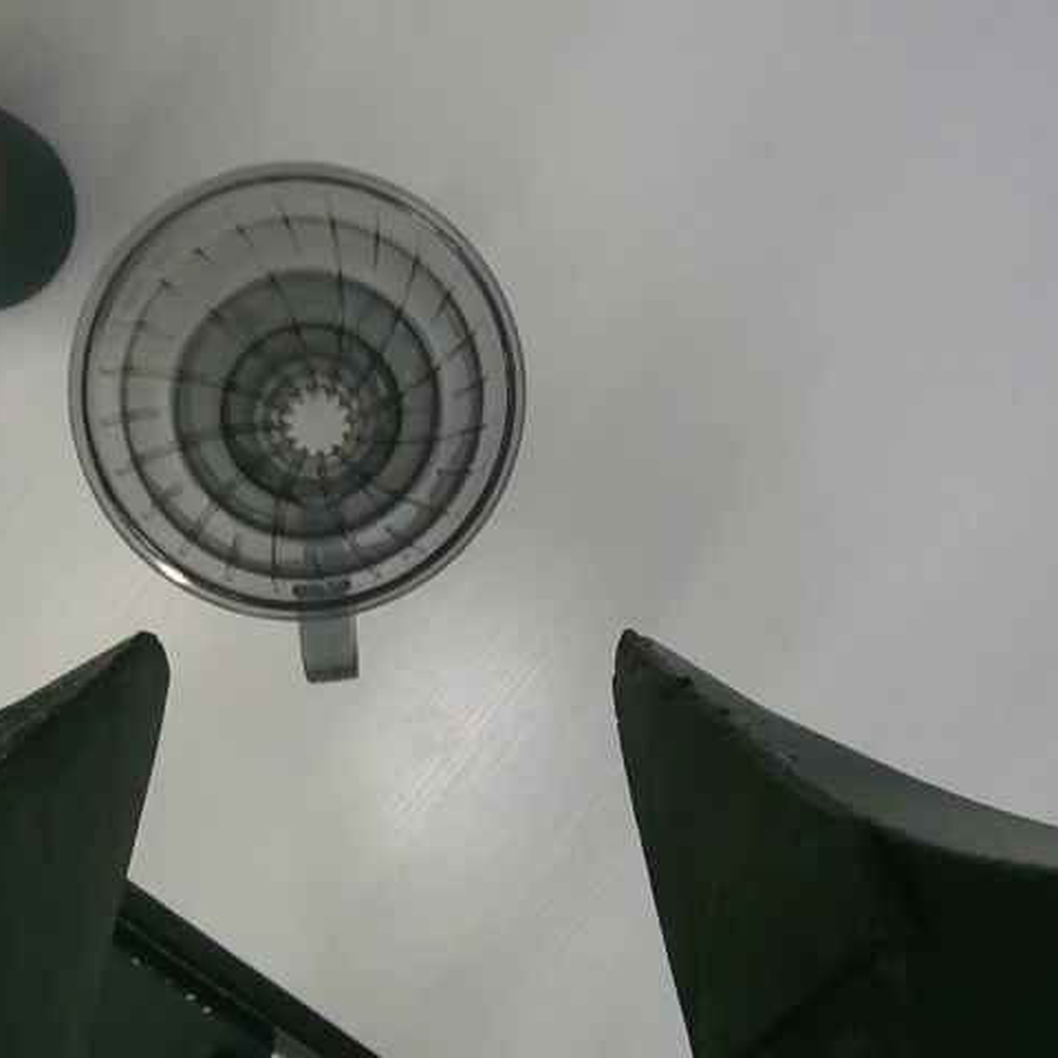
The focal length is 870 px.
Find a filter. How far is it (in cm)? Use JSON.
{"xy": [296, 395], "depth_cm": 25.6}
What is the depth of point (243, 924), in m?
0.416
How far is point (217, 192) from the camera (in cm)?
19.8
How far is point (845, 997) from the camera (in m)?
0.072
